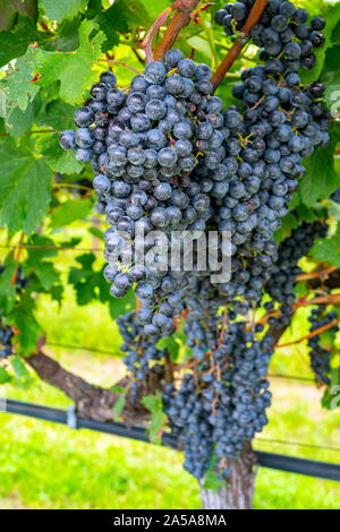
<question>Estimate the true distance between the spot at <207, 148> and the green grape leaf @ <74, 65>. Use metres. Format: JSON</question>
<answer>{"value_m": 0.120}</answer>
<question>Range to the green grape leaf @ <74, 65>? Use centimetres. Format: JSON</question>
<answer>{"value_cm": 56.5}</answer>
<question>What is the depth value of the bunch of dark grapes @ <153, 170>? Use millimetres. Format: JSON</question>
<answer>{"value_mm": 523}</answer>
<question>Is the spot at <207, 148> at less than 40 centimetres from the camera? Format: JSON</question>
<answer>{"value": false}</answer>
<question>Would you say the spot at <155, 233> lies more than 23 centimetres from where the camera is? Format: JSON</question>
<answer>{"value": true}</answer>
